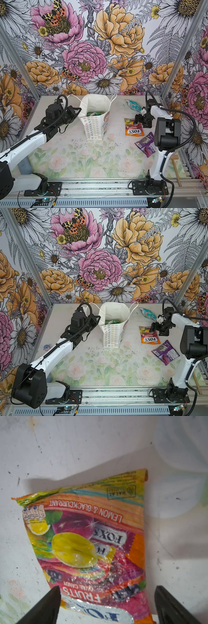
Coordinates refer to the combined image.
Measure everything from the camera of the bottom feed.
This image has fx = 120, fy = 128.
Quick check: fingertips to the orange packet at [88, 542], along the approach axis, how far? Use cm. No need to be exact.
Roughly 2 centimeters

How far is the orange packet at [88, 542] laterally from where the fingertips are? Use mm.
Left: 15 millimeters

